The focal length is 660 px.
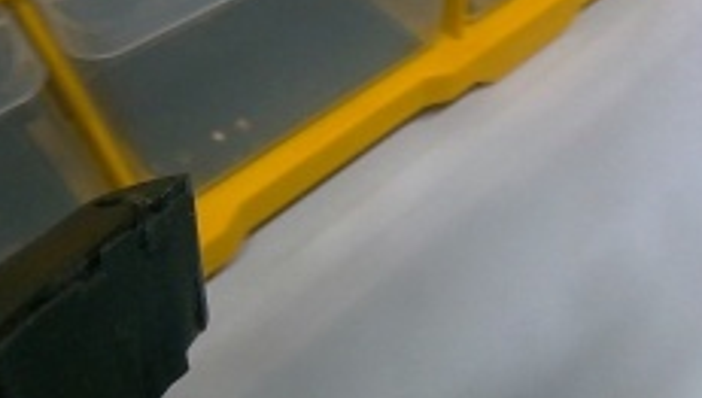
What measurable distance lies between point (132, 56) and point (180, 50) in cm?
1.2

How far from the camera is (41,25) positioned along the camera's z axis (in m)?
0.132

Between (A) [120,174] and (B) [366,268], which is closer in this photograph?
(A) [120,174]

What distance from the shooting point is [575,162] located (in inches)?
8.97

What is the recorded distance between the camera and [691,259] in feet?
0.662

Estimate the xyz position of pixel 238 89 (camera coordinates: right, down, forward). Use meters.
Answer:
(-0.029, -0.029, 0.182)

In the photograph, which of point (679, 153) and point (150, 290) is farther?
point (679, 153)

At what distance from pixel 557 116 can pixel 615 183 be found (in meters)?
0.036

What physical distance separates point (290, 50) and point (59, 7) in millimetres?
66

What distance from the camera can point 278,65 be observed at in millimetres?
186

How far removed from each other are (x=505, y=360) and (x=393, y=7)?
0.112m

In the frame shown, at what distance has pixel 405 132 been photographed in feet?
0.793

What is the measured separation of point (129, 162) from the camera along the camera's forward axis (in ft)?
0.569

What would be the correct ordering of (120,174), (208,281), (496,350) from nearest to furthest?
(120,174) → (496,350) → (208,281)

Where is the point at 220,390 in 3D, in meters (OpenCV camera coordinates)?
(-0.035, 0.053, 0.193)

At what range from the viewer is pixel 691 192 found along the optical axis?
0.710 ft

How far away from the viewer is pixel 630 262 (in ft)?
0.668

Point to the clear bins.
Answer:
(262,13)
